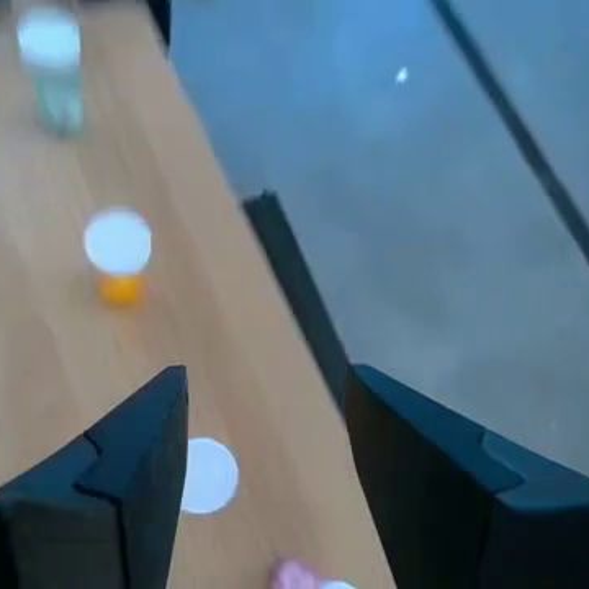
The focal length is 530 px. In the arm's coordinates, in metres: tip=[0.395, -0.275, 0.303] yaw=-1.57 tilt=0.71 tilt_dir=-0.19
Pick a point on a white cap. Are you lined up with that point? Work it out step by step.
White cap: pixel (210, 475)
Spot straight below the gripper: (194, 440)
Gap right in the picture ≈ -0.001 m
Gap up in the picture ≈ -0.017 m
Picture right, in the arm's axes = (cos(yaw), sin(yaw)) = (cos(-1.57), sin(-1.57)) = (0.001, -1.000)
Picture up, in the arm's axes = (-sin(yaw), cos(yaw)) = (1.000, 0.001)
Move = gap right · picture right + gap up · picture up = -0.001 · (0.001, -1.000) + (-0.017) · (1.000, 0.001) = (-0.017, 0.001) m
Goal = tip + move = (0.395, -0.275) + (-0.017, 0.001) = (0.378, -0.274) m
Length of the move = √((-0.017)² + 0.001²) = 0.017 m
Lined up (within 0.02 m)? 0.017 < 0.02, so yes
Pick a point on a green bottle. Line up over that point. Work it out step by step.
Green bottle: pixel (51, 66)
Spot straight below the gripper: (194, 440)
Gap right in the picture ≈ -0.074 m
Gap up in the picture ≈ 0.154 m
Picture right, in the arm's axes = (cos(yaw), sin(yaw)) = (cos(-1.57), sin(-1.57)) = (0.001, -1.000)
Picture up, in the arm's axes = (-sin(yaw), cos(yaw)) = (1.000, 0.001)
Move = gap right · picture right + gap up · picture up = -0.074 · (0.001, -1.000) + 0.154 · (1.000, 0.001) = (0.154, 0.074) m
Goal = tip + move = (0.395, -0.275) + (0.154, 0.074) = (0.549, -0.201) m
Length of the move = √(0.154² + 0.074²) = 0.171 m
Already lined up (within 0.02 m)? 0.171 ≥ 0.02, so no
